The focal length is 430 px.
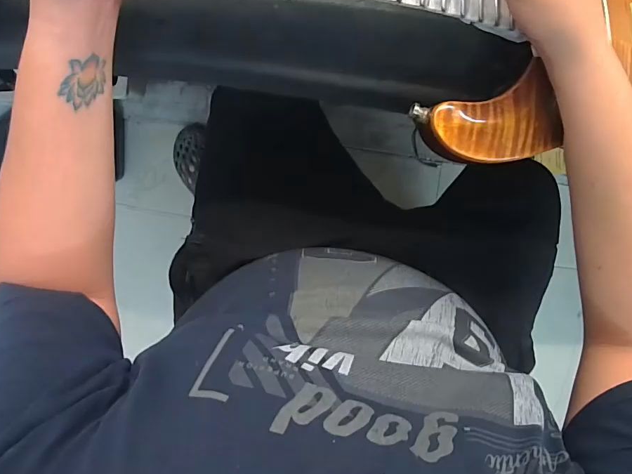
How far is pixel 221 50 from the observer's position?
317 millimetres

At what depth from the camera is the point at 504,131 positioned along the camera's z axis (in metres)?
0.284

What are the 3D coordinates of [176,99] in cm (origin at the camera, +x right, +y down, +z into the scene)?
(-34.8, -34.1, 100.0)

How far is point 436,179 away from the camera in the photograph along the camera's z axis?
1099 millimetres

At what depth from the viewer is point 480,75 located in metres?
0.329

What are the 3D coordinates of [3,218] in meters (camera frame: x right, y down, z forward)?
(-0.222, -0.007, 0.249)

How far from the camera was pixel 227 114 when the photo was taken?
56.0cm

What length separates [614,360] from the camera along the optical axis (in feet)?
0.880

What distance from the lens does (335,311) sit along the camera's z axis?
0.339 meters

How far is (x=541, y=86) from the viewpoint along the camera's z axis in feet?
0.926

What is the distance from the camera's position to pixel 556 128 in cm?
29.2

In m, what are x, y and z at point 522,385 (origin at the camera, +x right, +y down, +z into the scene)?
(0.154, 0.114, 0.282)
